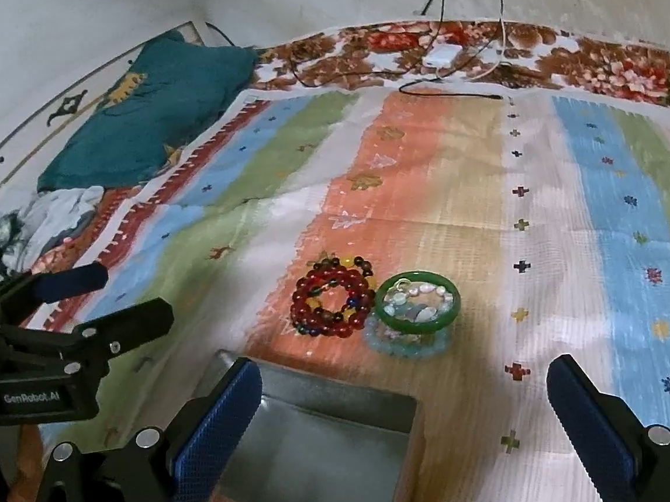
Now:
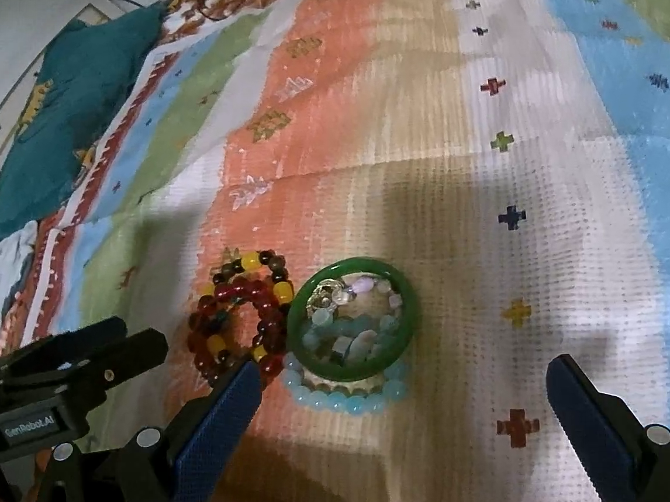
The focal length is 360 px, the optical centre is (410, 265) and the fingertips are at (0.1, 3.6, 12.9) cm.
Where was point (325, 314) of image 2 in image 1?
[402, 297]
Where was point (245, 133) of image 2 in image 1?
[346, 181]
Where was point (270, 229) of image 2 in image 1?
[363, 246]
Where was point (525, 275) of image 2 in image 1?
[527, 295]
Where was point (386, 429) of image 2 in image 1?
[431, 367]
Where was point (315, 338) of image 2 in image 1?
[393, 309]
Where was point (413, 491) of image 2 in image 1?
[445, 406]
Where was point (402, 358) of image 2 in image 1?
[447, 328]
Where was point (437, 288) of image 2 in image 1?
[473, 295]
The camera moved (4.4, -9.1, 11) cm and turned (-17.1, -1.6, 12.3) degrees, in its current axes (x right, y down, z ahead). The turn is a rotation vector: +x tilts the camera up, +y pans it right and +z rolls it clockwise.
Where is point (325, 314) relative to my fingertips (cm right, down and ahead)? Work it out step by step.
Same point in image 1: (402, 297)
Lens distortion: small
With the camera's turn undone = (402, 297) rotated by (17.1, 1.6, -12.3) degrees = (407, 189)
Parallax in y = 189 - 314 = -125 px
Pixels from centre = 189 - 265 = -76 px
Depth = (focal length * move down - pixels from centre * move ahead) / parallax = (360 * (-9.1) - (-76) * 11) / (-125) = (-3276 - (-836)) / (-125) = -2440 / (-125) = 19.5 cm
Right of the camera = (x - centre x) * depth / focal length = (325 - 410) * 19.5 / 360 = -4.6 cm
Down from the camera = (y - centre y) * depth / focal length = (314 - 265) * 19.5 / 360 = 2.7 cm
From the fingertips = (right, down, depth) - fingertips = (-4.6, 2.7, 19.5) - (0.1, 3.6, 12.9) = (-4.7, -0.9, 6.6) cm
Would closing now pinch that exact spot? no
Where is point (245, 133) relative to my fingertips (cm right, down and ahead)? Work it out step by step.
Same point in image 1: (346, 181)
Lens distortion: too large to triangulate
Estimated depth: about 28.1 cm
Right of the camera: about -14.7 cm
Down from the camera: about -11.7 cm
From the fingertips = (right, down, depth) - fingertips = (-14.7, -11.7, 28.1) - (0.1, 3.6, 12.9) = (-14.8, -15.3, 15.2) cm
Would closing now pinch that exact spot? no
